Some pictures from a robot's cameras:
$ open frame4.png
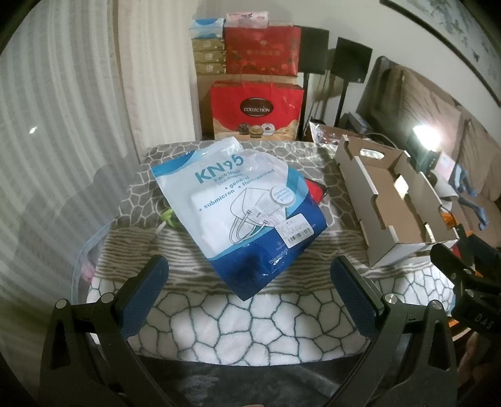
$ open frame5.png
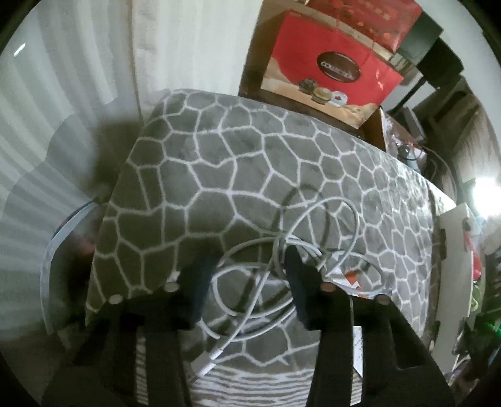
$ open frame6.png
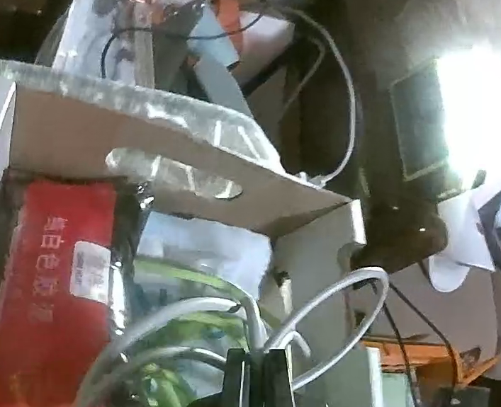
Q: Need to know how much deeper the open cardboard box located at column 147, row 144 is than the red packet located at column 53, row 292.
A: Approximately 2.3 inches
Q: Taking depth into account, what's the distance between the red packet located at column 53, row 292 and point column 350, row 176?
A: Approximately 16.0 inches
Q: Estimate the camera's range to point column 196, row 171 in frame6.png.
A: Approximately 8.1 inches
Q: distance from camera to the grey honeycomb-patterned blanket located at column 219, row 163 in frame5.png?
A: Approximately 5.8 inches
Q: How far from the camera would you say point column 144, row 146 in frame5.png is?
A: Approximately 5.5 inches
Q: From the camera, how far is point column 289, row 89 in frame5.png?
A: Approximately 17.4 inches
